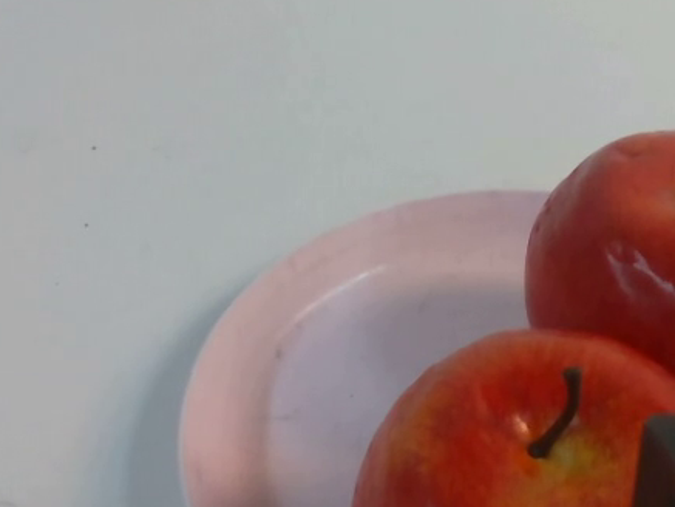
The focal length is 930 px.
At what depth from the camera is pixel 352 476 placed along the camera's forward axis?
266mm

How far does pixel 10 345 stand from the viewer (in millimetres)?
325

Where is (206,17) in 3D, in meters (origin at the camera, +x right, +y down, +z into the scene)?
(-0.067, -0.121, 0.486)

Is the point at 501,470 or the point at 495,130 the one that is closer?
the point at 501,470

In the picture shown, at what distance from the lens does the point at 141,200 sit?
0.377m

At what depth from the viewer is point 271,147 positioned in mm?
395

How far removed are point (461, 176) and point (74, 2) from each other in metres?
0.263

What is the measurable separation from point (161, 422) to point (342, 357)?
0.060 metres

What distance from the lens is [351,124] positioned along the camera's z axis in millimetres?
401

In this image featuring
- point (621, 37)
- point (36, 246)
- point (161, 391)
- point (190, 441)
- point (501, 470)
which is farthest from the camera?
point (621, 37)

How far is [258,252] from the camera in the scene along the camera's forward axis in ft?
1.133

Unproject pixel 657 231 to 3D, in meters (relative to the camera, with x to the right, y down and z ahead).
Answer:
(0.075, -0.005, 0.219)

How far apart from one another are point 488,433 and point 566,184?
0.305 feet

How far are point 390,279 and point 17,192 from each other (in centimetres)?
16.7

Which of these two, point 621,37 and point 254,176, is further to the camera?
point 621,37

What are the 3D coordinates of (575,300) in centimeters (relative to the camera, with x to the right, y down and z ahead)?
(5.9, 1.2, 22.9)

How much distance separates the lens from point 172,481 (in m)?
0.274

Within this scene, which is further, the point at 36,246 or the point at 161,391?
the point at 36,246

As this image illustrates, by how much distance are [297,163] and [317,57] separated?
0.083 meters

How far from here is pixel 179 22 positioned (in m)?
0.484

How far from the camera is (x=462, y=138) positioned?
386 millimetres

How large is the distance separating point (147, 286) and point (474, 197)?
4.81 inches

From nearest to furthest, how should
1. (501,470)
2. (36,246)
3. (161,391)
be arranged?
1. (501,470)
2. (161,391)
3. (36,246)
